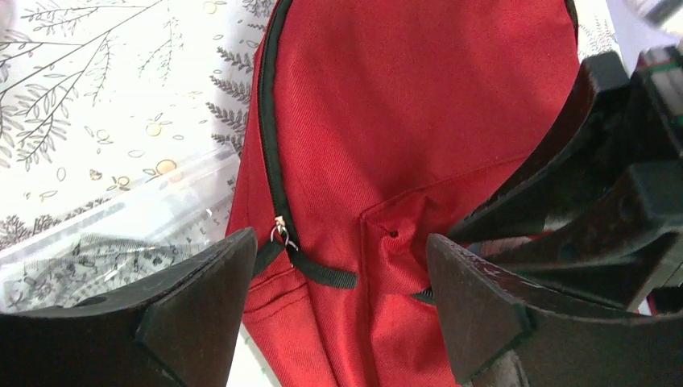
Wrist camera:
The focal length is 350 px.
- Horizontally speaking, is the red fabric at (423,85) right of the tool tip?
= yes
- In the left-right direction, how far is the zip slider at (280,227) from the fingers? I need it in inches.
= 1.2 left
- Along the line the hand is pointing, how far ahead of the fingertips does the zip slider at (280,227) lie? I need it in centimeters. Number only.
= 2.3
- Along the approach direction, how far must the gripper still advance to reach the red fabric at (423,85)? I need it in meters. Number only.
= 0.121
